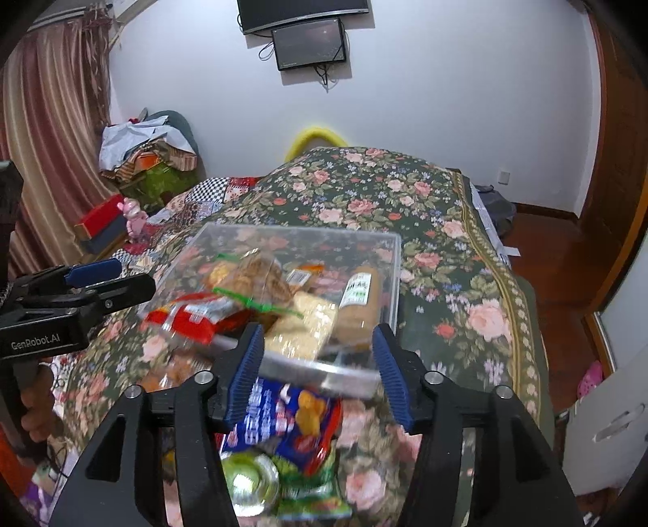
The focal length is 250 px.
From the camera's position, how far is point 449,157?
4.278ft

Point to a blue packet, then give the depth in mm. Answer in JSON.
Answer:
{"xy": [284, 418], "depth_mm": 156}

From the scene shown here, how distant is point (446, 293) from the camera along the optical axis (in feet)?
0.905

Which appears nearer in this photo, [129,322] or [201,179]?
[129,322]

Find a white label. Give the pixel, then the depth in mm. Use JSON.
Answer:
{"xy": [359, 300], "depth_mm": 210}

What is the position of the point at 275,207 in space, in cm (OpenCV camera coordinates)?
(-9.3, -13.9, 55.2)

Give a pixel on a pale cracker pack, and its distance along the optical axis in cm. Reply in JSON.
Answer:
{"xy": [304, 328], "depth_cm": 22.8}

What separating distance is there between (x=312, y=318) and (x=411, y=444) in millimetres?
152

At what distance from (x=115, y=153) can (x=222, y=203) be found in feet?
3.520

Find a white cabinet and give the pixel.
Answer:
(608, 418)

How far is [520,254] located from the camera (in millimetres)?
1090

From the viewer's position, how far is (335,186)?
59.4 centimetres

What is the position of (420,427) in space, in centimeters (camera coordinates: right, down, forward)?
(3.1, 4.8, 6.0)

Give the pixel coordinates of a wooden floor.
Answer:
(559, 260)

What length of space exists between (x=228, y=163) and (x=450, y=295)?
1.750m

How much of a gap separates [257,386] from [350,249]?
17.4 centimetres

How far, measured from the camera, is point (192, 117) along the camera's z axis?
1.383m

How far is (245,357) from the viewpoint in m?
0.089

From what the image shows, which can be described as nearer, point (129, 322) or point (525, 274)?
point (129, 322)

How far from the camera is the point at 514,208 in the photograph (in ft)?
3.578

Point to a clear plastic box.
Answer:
(389, 251)

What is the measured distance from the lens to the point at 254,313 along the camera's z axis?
250mm

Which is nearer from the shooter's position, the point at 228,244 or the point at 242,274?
the point at 242,274
